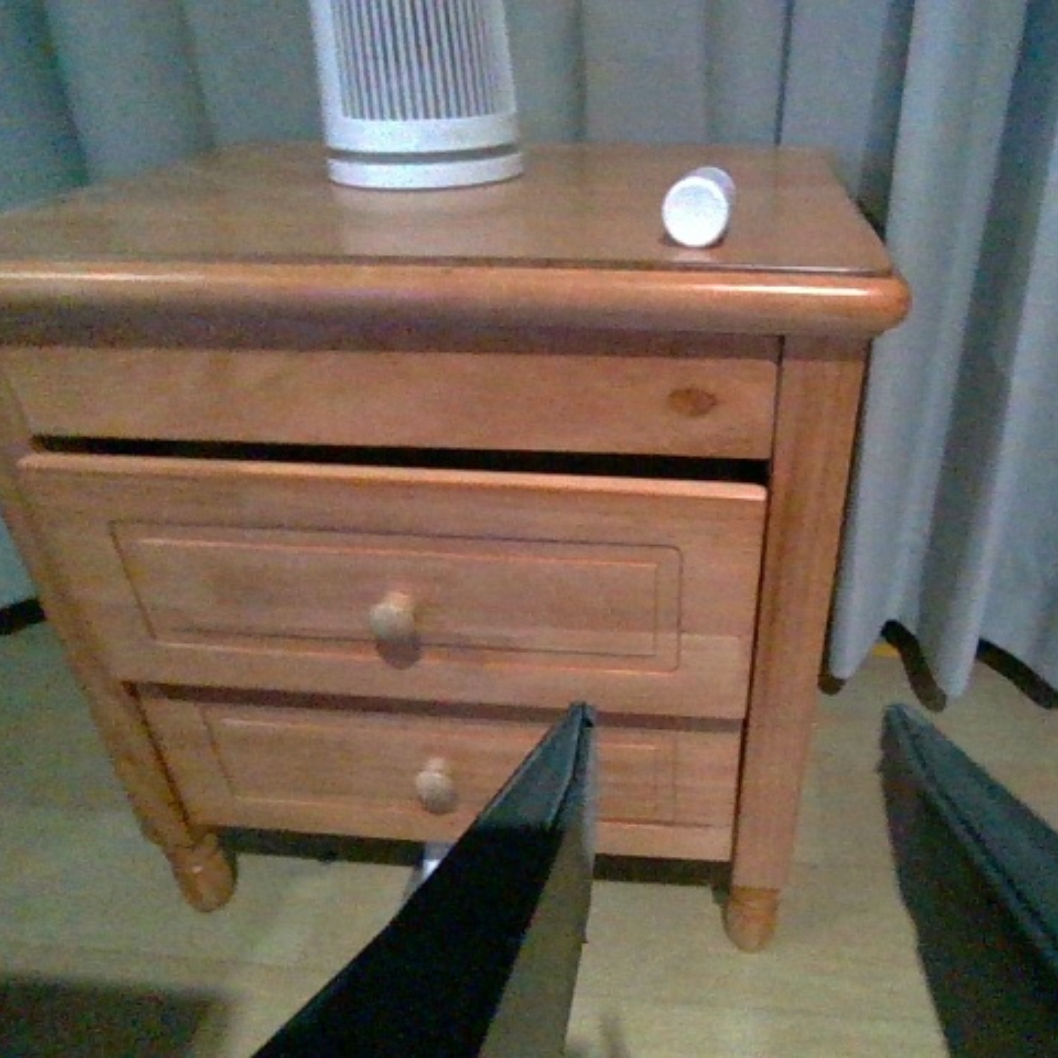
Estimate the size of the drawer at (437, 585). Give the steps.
Real span ≈ 40.0 cm
Edges: (57, 566), (755, 601)
Span in the image = √((755 − 57)² + (601 − 566)²) = 699 px
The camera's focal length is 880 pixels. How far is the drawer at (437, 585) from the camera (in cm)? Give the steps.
Distance from the camera = focal length × real span / span in the image = 880 × 40.0 / 699 = 50.4 cm
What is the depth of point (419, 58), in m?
0.522
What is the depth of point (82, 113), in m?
0.700
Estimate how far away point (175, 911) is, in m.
0.682
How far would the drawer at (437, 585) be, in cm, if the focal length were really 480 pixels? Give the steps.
Distance from the camera = focal length × real span / span in the image = 480 × 40.0 / 699 = 27.5 cm
